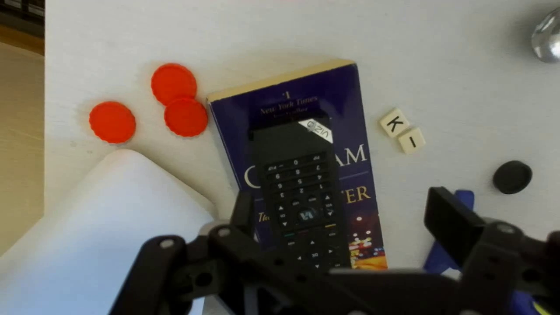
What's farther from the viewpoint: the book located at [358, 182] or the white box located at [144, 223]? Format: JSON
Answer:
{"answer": "book"}
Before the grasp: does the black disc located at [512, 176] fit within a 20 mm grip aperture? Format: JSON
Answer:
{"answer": false}
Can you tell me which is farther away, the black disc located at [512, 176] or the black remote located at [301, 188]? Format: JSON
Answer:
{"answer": "black disc"}
